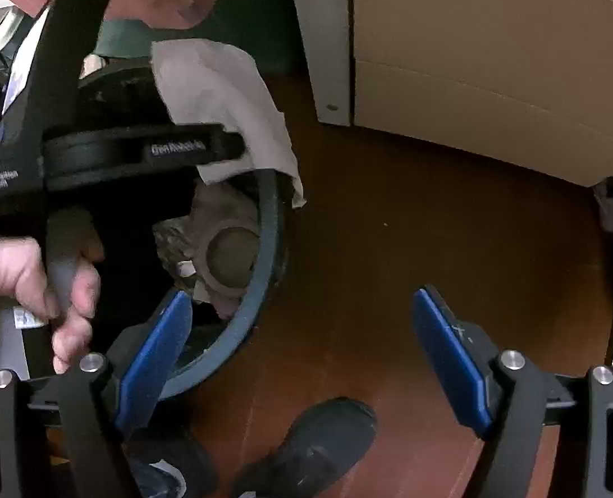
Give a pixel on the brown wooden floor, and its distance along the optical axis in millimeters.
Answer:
(413, 225), 486 millimeters

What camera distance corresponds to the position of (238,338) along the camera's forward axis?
0.653 feet

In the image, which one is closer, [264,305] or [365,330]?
[264,305]

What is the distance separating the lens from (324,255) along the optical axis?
1.631ft

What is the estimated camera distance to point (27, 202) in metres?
0.094

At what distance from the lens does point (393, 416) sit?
470 millimetres

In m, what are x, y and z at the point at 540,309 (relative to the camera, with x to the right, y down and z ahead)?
(0.368, 0.109, 0.455)

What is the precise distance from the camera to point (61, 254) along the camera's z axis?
0.424 ft

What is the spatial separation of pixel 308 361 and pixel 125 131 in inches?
17.09

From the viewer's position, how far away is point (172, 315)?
10.2 centimetres

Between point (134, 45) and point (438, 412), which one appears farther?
point (134, 45)

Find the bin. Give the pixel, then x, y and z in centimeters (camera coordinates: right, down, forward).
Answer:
(268, 248), at (-2.2, 0.0, 20.2)

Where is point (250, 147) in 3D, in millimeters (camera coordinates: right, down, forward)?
(-35, -62, 207)

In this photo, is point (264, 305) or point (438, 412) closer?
point (264, 305)

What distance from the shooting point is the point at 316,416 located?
0.449 metres

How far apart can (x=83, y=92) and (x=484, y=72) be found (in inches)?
14.07

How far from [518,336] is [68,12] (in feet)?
2.008

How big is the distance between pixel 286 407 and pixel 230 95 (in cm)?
43.9

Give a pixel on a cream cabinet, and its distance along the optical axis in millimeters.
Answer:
(515, 29), 182 millimeters

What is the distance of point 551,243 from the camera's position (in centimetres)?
45.8
